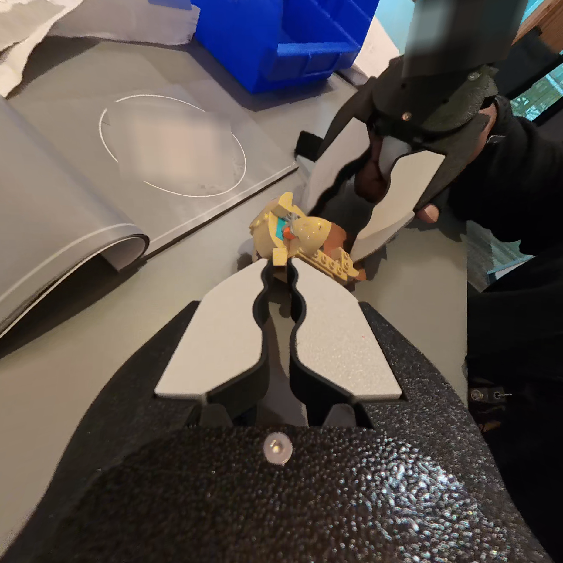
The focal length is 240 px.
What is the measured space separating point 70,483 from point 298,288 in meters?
0.081

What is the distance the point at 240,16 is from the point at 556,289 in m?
0.384

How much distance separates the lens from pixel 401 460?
47 mm

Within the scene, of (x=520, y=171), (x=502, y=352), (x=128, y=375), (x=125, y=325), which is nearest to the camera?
(x=128, y=375)

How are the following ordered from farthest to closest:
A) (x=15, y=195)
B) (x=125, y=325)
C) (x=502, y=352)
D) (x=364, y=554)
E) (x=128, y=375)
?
(x=502, y=352) > (x=125, y=325) > (x=15, y=195) > (x=128, y=375) > (x=364, y=554)

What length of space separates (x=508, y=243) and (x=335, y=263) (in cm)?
309.1

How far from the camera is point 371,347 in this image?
76 mm

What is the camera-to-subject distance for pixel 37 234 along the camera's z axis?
0.103 metres

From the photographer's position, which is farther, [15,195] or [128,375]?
[15,195]

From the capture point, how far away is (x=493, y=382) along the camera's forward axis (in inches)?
8.46

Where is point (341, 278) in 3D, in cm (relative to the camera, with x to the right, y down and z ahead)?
(4.1, -0.2, 16.7)

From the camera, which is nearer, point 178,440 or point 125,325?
point 178,440

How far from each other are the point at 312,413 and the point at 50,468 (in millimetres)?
127

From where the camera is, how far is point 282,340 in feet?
0.554

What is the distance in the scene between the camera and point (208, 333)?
0.080 m

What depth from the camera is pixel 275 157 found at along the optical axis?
0.798ft

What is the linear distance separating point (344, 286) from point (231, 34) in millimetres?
274

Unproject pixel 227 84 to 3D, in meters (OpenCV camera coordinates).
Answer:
(-0.059, -0.213, 0.265)

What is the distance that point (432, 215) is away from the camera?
8.03 inches

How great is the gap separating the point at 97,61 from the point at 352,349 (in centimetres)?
29.4

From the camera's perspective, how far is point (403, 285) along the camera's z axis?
0.820ft

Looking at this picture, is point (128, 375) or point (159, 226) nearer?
point (128, 375)

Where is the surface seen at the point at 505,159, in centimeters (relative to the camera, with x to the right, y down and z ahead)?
(24.3, -13.2, 26.6)
